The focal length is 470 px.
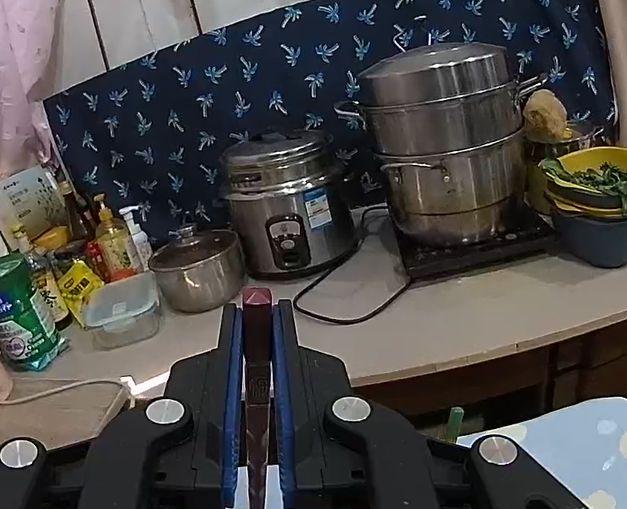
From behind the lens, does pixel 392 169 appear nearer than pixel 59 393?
No

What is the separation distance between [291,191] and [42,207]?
69.0 centimetres

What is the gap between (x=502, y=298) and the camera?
0.708 metres

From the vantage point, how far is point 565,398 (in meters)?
0.806

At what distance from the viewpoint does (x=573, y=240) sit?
71.7 centimetres

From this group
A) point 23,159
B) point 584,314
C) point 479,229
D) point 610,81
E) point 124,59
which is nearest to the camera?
point 584,314

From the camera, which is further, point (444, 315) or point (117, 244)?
point (117, 244)

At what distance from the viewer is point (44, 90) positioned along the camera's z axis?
3.608 feet

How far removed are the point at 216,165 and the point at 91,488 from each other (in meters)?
1.161

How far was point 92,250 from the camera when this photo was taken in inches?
39.85

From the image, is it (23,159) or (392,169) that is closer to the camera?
(392,169)

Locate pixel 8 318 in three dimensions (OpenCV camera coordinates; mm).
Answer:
(-552, 133, 734)

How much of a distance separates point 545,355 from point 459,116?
435 millimetres

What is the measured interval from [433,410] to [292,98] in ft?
2.439

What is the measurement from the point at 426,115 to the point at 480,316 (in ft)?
1.054

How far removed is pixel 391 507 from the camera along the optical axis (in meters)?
0.055

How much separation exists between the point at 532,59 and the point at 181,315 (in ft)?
3.181

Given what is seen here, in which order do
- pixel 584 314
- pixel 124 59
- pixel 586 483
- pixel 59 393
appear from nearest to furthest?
pixel 586 483 < pixel 584 314 < pixel 59 393 < pixel 124 59

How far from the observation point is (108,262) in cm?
102.9

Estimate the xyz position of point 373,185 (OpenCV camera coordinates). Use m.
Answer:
(0.152, -0.169, 1.170)

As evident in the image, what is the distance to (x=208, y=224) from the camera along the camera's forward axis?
126.9 cm

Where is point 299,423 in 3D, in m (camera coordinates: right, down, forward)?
(-0.002, 0.028, 0.076)

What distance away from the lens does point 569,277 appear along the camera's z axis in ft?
2.302
